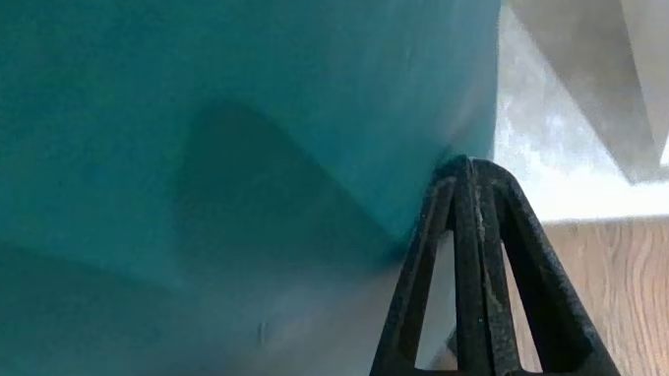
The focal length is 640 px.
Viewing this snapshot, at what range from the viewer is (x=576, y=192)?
86.5 centimetres

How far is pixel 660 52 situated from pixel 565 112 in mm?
194

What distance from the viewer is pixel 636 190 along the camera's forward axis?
0.831 m

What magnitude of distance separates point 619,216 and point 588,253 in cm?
7.3

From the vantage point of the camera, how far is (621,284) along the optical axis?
2.507 ft

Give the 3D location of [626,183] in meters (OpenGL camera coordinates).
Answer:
(0.407, 0.007, -0.842)

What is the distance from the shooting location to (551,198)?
869 millimetres

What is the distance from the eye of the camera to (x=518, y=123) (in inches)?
37.57

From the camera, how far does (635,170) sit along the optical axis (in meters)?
0.849

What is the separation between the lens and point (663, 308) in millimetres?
734

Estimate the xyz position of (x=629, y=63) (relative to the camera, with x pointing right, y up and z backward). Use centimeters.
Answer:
(46.3, 19.6, -95.1)

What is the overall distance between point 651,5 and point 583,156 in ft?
0.738

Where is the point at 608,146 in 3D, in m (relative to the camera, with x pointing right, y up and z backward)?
(0.402, 0.062, -0.890)

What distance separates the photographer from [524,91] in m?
0.984

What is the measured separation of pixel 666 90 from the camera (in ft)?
2.430
